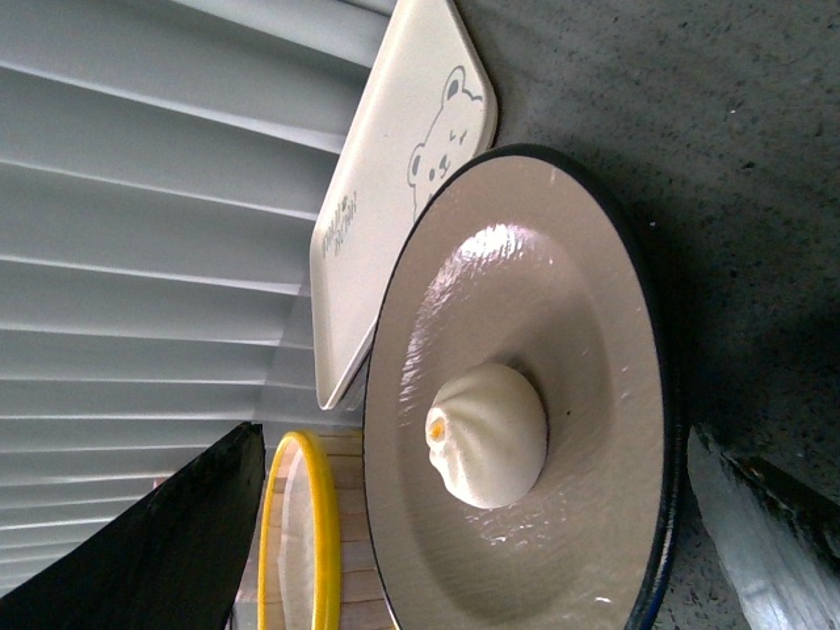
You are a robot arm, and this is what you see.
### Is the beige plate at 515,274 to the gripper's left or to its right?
right

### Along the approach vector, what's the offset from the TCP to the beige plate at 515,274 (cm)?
13.6

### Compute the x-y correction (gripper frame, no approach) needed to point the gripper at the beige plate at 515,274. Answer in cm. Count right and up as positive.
3.4, -2.9

